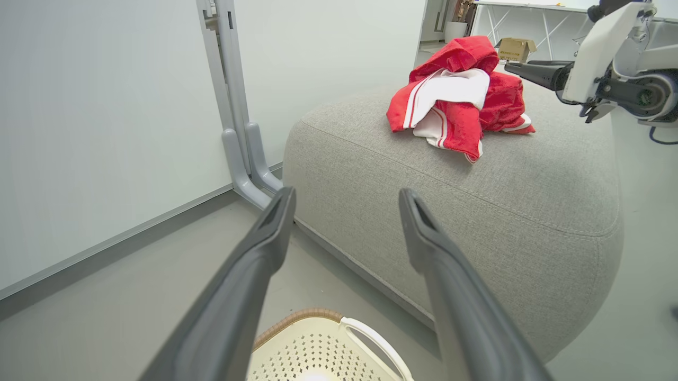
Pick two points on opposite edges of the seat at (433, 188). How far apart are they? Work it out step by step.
True size ≈ 52.1 cm
Edges: (286, 142), (621, 248)
Size in the image = sqrt((621 - 286)^2 + (248 - 142)^2) = 351 px
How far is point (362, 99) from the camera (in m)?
0.530
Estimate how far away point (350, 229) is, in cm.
45.7
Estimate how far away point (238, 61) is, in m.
0.624
